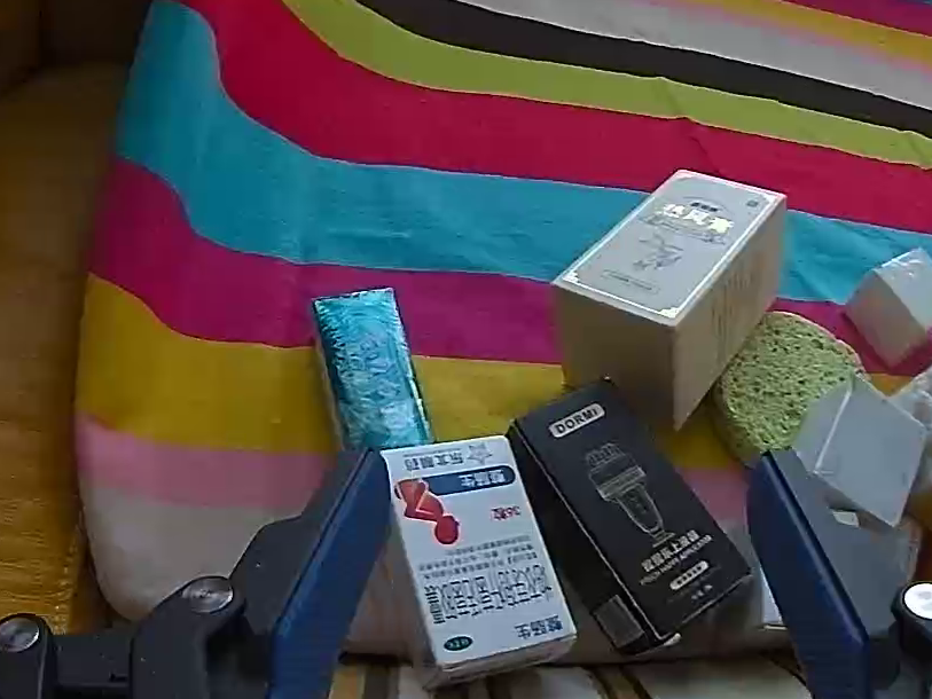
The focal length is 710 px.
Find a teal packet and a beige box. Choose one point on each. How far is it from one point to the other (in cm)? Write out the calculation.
Teal packet: at (368, 368), depth ≈ 22.6 cm
Beige box: at (675, 300), depth ≈ 22.8 cm
Offset across the image ≈ 10.3 cm
Depth offset = 22.8 - 22.6 = 0.2 cm
Straight-line distance = sqrt(offset across the image^2 + depth offset^2) = sqrt(10.3^2 + 0.2^2) = 10.3 cm
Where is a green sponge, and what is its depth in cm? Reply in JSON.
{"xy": [777, 390], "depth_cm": 27.4}
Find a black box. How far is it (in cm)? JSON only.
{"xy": [635, 511], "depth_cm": 20.2}
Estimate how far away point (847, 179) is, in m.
0.409
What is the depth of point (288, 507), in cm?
21.4
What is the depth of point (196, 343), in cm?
23.8
